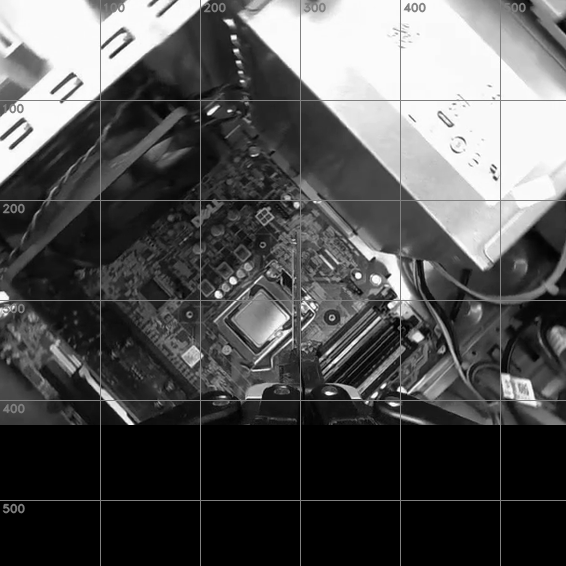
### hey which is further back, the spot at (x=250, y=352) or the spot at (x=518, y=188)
The spot at (x=250, y=352) is the more distant one.

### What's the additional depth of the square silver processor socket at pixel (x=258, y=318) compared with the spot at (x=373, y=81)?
Close to 5.0 inches.

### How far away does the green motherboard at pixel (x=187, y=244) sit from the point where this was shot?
Approximately 10.8 inches.

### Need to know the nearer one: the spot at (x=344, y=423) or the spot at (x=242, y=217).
Looks like the spot at (x=344, y=423).

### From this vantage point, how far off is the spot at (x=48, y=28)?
I'd estimate 11.3 inches.

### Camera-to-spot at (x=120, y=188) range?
6.2 inches.

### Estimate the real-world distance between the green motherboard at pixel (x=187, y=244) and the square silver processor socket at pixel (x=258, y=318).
I'd say 3.0 inches.

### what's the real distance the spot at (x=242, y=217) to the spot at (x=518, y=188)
roughly 7.2 inches

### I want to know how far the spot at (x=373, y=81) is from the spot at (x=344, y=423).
The distance is about 4.5 inches.

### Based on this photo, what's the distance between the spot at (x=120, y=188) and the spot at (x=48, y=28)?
They're about 8.7 inches apart.

